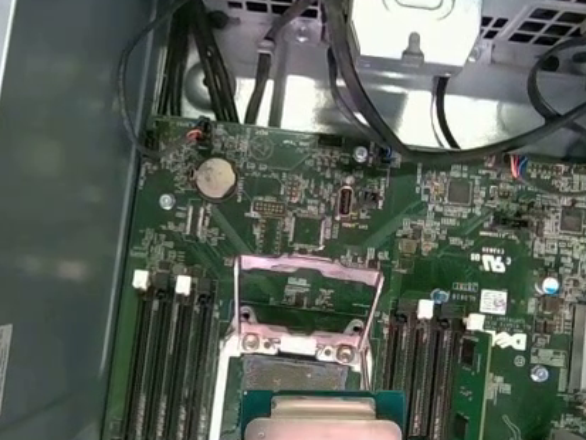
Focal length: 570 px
[request] Which lies at the greater depth: the point at (219, 60) or the point at (551, 432)?
[reply] the point at (219, 60)
[request] Order the point at (71, 4) and the point at (334, 250) by distance to the camera: which is closest?
[reply] the point at (71, 4)
[request] Straight-line distance, the point at (192, 142) to the point at (71, 4), in centimeters?
[reply] 11.2 cm
[request] Range to the point at (192, 142), in centimeters?
[reply] 28.8 cm
[request] distance from camera to the point at (209, 305), in centimeters?
[reply] 27.7 cm
[request] Please estimate how far the point at (372, 242) lies from the point at (209, 305). Answer in centimeters.
[reply] 8.7 cm
[request] What's the distance to the point at (372, 242) from the camera position, in centimeters?
[reply] 28.3 cm
